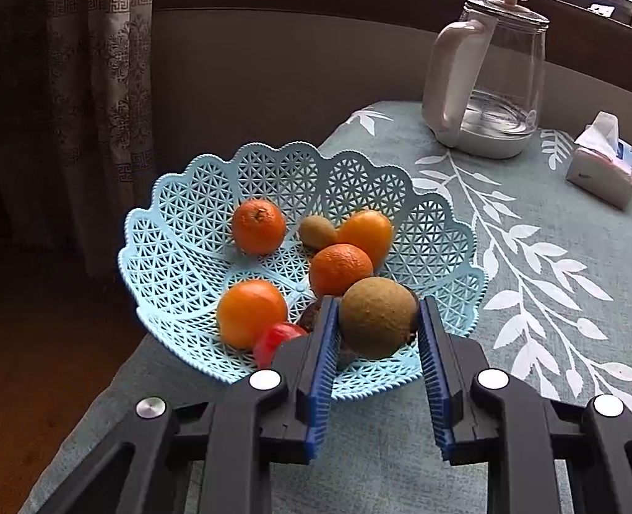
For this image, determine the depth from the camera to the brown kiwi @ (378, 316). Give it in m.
0.109 metres
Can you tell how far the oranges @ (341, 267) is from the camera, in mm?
226 millimetres
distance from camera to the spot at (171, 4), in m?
0.708 metres
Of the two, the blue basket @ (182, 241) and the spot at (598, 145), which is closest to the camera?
the blue basket @ (182, 241)
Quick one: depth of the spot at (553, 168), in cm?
42.1 centimetres
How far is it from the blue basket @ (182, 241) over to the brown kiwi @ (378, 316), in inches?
7.1 inches
